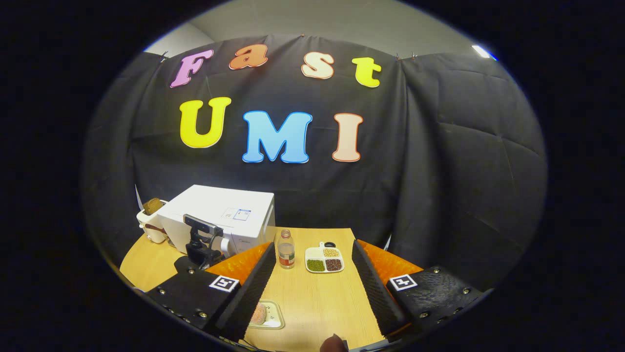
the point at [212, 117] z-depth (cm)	60
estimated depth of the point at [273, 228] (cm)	63
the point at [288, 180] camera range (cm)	75
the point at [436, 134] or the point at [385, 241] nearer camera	point at [436, 134]
